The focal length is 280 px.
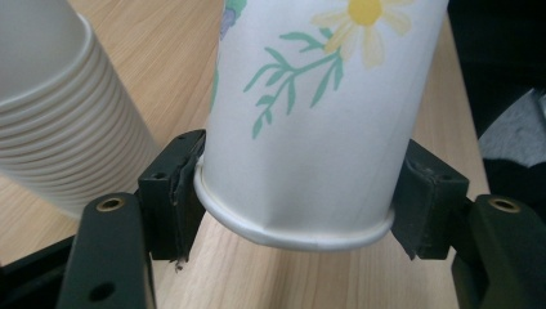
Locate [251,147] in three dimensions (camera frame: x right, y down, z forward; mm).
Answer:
(-5, -2, 62)

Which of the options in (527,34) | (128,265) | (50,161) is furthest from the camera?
(527,34)

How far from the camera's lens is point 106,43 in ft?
0.926

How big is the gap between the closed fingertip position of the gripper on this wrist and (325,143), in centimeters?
5.3

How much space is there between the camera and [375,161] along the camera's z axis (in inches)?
2.49

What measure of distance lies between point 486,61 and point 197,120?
304 millimetres

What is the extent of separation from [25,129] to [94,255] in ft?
0.284

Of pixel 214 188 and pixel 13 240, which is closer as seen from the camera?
pixel 214 188

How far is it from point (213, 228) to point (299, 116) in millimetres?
135

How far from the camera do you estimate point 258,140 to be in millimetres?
61

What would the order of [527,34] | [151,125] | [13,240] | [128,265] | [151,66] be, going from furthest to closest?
1. [527,34]
2. [151,66]
3. [151,125]
4. [13,240]
5. [128,265]

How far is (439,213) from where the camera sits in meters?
0.069

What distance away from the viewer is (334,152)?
0.197 feet

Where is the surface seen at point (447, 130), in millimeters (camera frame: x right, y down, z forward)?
(138, -19, 220)

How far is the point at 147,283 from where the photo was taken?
5.0cm

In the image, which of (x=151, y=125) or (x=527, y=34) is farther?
(x=527, y=34)

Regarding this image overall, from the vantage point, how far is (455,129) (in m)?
0.221

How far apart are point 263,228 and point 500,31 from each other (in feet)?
1.254

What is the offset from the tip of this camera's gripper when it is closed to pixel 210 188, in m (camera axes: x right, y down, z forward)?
(-0.026, 0.007, -0.038)

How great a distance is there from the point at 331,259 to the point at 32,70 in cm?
16.5

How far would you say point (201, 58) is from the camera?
269 mm

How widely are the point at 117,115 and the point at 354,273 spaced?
15.5cm

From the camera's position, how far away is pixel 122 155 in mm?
153

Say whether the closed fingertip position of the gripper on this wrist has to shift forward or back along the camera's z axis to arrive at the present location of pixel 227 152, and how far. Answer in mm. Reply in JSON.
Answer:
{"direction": "back", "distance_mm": 45}

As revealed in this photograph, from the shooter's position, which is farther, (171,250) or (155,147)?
(155,147)

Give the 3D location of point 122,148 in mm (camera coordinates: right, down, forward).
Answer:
(-82, -3, 152)

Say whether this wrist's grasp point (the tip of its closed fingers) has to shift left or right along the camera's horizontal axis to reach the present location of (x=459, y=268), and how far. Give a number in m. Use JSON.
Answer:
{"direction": "right", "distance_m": 0.036}
